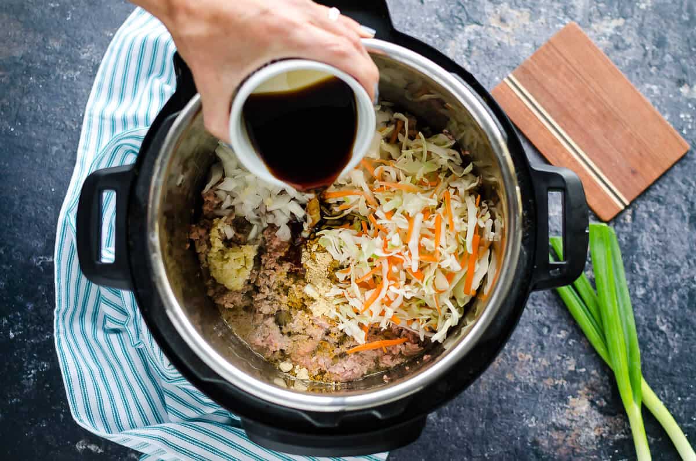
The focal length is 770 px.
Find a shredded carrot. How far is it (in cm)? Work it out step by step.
Position in the image: (471, 266)
Endpoints: (467, 294), (474, 231)
Size in the image = √((474 − 467)² + (294 − 231)²) = 63 px
Actual size ≈ 4.2 cm
Distance from the camera = focal length × actual size ÷ size in the image = 770 × 4.2 ÷ 63 = 51.3 cm
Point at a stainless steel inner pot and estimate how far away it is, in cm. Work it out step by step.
Position in the image: (185, 270)
Endpoints: (169, 318), (506, 150)
Size in the image = √((506 − 169)² + (318 − 150)²) = 377 px
Actual size ≈ 23.8 cm
Distance from the camera = focal length × actual size ÷ size in the image = 770 × 23.8 ÷ 377 = 48.6 cm
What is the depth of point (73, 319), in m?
0.609
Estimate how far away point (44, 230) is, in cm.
63.6
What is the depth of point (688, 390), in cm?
62.2
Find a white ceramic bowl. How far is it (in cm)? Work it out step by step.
Position in the image: (267, 86)
Endpoints: (229, 122), (372, 105)
Size in the image = √((372 − 229)² + (122 − 105)²) = 144 px
Actual size ≈ 8.0 cm
Distance from the camera = focal length × actual size ÷ size in the image = 770 × 8.0 ÷ 144 = 42.8 cm
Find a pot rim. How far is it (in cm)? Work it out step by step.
Position in the image: (388, 389)
Endpoints: (188, 345), (514, 175)
Size in the image = √((514 − 188)² + (345 − 175)²) = 368 px
Actual size ≈ 22.7 cm
Distance from the camera = focal length × actual size ÷ size in the image = 770 × 22.7 ÷ 368 = 47.5 cm
